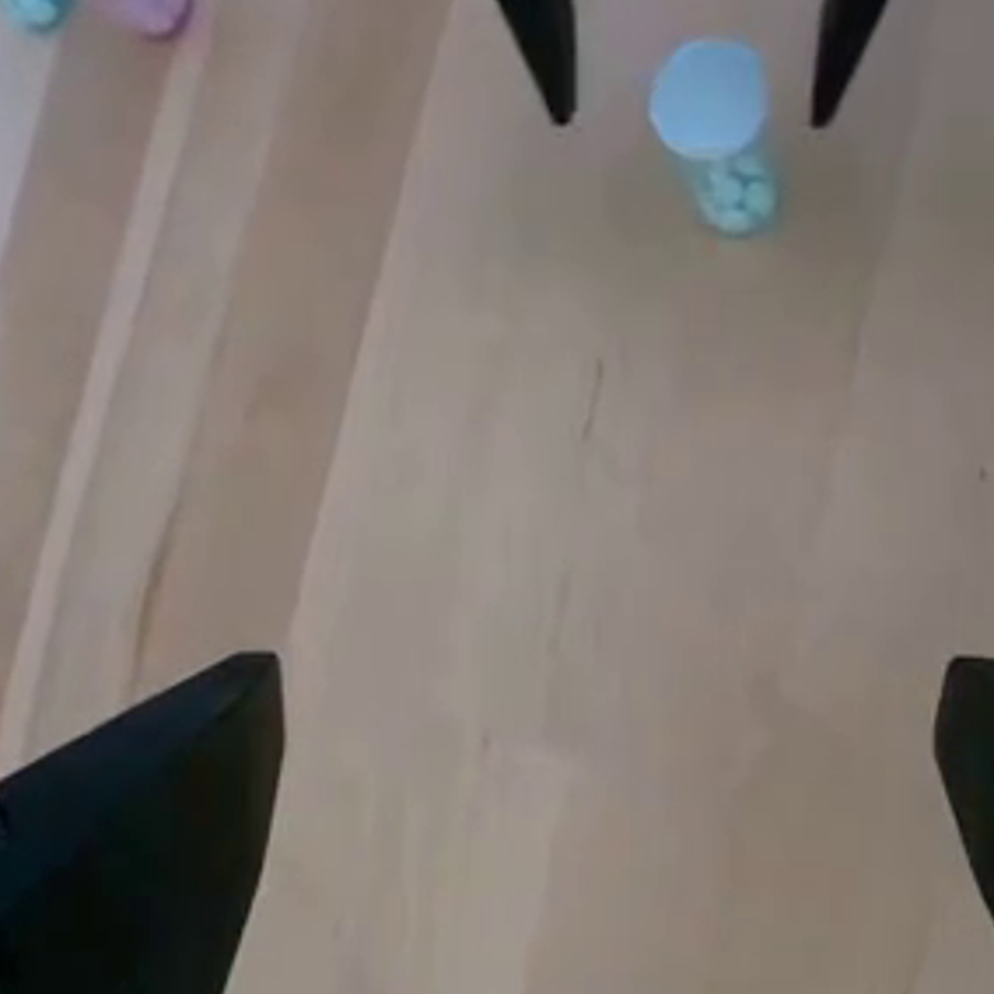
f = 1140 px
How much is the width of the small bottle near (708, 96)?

0.021 m

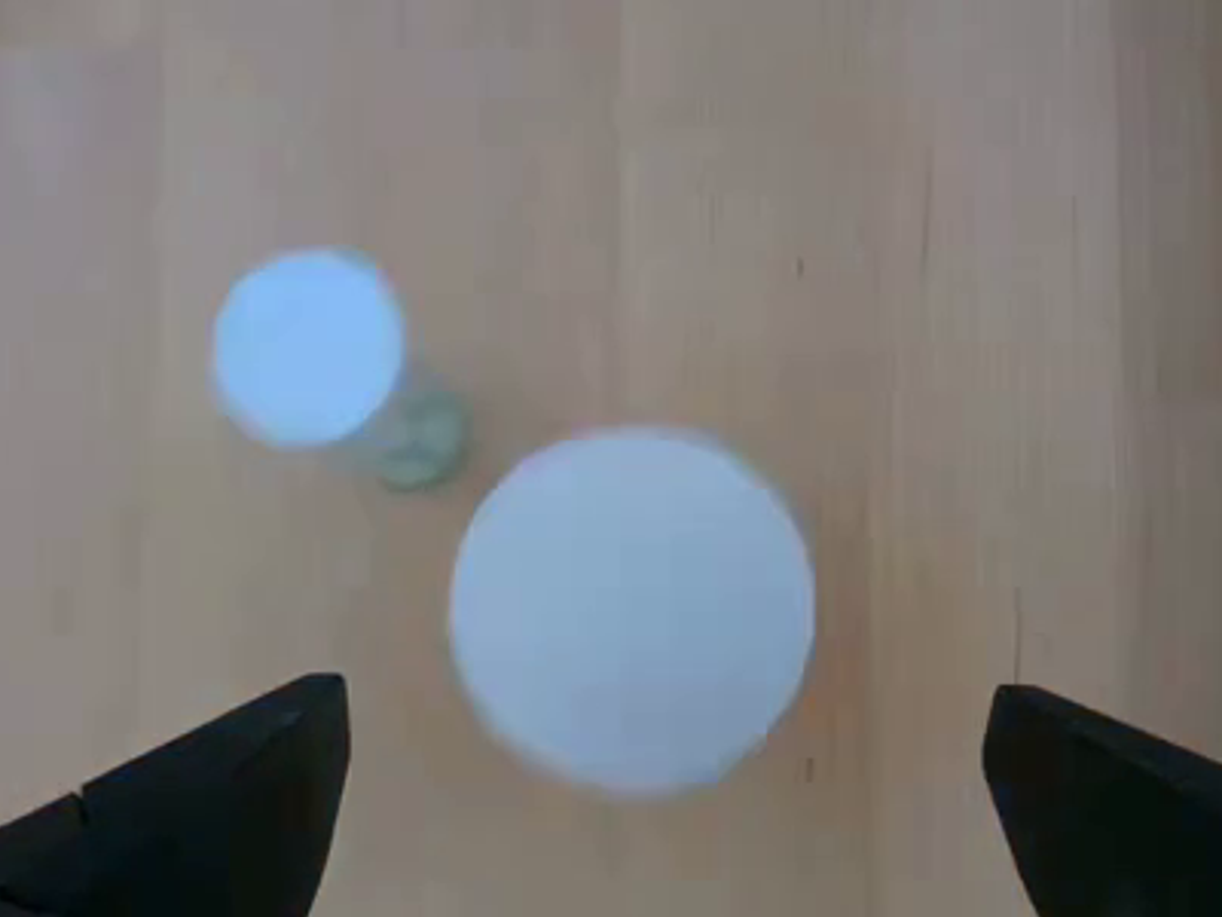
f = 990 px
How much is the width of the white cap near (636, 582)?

0.045 m

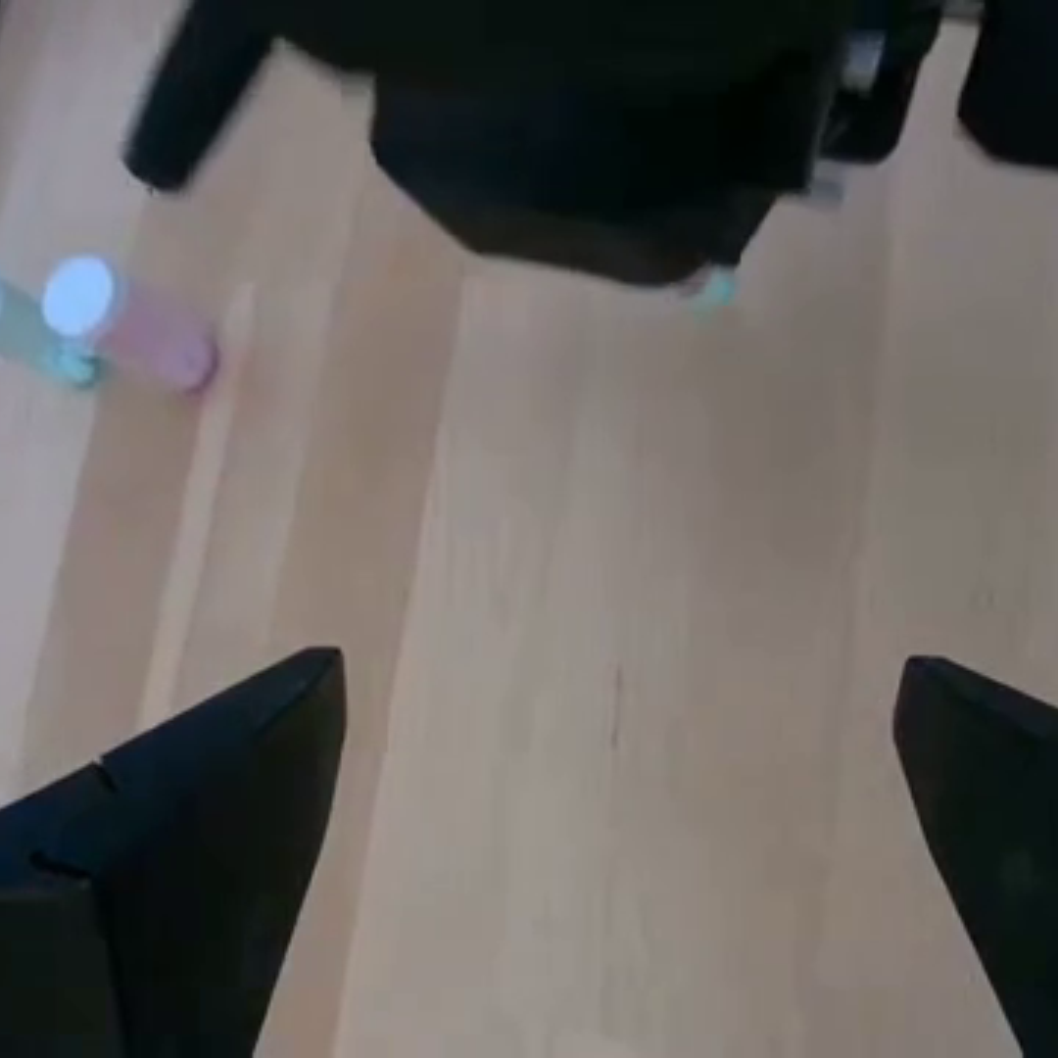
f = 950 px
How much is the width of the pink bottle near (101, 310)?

0.026 m

